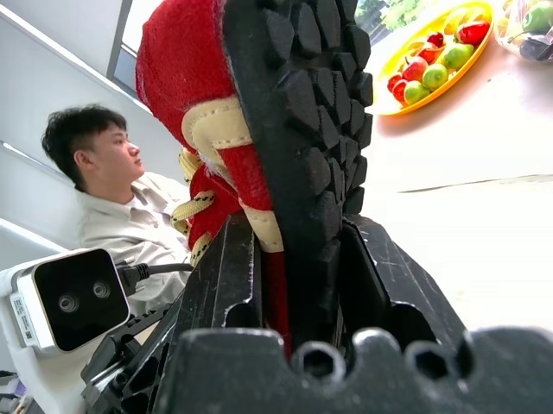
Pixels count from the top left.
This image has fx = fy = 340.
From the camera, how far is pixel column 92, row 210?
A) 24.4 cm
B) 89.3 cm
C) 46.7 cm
B)
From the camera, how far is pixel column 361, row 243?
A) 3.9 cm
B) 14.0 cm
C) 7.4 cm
C)
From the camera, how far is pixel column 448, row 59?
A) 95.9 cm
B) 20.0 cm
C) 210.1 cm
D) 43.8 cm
D)
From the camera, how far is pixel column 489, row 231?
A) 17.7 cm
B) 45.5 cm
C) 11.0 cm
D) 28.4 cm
D)
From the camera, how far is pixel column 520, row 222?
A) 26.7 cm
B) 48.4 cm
A)
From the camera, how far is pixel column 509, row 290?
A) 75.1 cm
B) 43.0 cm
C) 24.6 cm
C)
